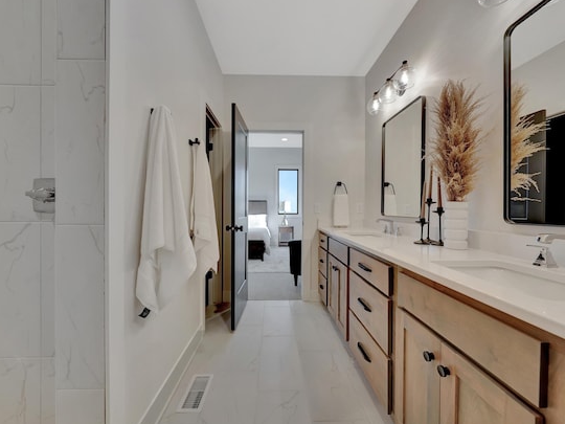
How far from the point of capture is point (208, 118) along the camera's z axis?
2.78 metres

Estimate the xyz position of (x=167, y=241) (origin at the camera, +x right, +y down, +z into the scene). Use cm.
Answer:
(-54, 14, 130)

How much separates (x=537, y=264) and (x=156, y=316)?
5.57 feet

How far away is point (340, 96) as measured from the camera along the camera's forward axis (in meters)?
3.29

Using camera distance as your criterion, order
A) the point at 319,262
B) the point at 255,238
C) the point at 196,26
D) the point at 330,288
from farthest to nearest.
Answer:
the point at 255,238 > the point at 319,262 > the point at 330,288 > the point at 196,26

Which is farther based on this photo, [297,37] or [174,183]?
[297,37]

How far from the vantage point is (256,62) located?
3005 mm

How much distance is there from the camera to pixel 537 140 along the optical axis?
116 cm

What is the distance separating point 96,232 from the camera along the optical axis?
37.4 inches

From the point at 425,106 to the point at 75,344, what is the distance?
2.40 m

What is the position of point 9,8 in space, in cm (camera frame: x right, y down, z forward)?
(-100, -74, 100)

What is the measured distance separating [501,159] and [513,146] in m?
0.10

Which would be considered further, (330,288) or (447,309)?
(330,288)

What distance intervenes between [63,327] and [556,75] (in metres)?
2.00

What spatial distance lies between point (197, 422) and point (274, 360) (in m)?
0.70

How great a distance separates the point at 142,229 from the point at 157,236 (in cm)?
8

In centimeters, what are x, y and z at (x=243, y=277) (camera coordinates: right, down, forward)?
(-42, 70, 299)

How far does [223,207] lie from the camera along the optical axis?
10.4 feet

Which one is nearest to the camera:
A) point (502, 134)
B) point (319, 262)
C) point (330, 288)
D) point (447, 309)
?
point (447, 309)

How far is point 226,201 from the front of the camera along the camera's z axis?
10.4 feet

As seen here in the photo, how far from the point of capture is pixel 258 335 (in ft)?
7.91

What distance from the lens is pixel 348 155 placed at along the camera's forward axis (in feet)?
10.9

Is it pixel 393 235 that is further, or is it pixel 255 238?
pixel 255 238
